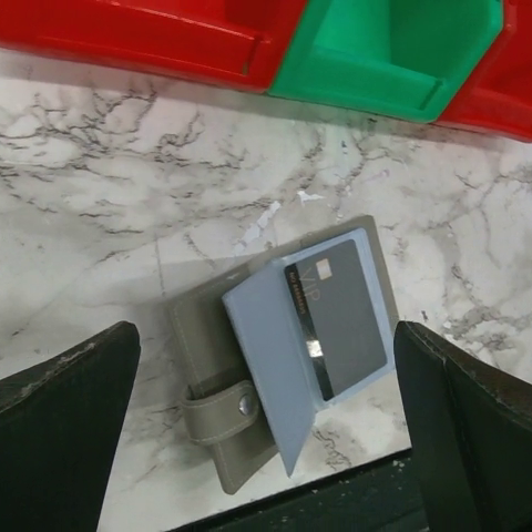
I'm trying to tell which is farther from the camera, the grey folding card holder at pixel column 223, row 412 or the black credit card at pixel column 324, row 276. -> the black credit card
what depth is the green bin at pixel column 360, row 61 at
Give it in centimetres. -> roughly 25.1 cm
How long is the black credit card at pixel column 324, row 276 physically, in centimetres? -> roughly 8.4 cm
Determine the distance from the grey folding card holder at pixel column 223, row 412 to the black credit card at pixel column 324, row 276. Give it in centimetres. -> roughly 10.1 cm
